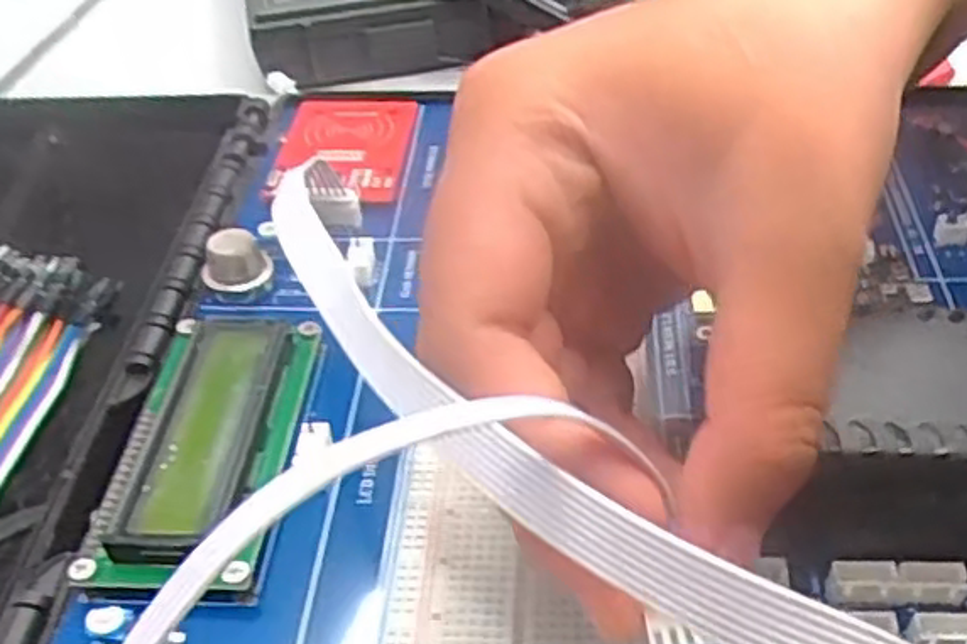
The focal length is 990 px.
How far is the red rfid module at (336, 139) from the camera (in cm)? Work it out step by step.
Edge pixels: (263, 195), (418, 104)
Physical size ≈ 5.8 cm
Size in the image = sqrt((418 - 263)^2 + (195 - 104)^2) = 180 px
Distance = focal length * physical size / size in the image = 990 * 5.8 / 180 = 31.9 cm
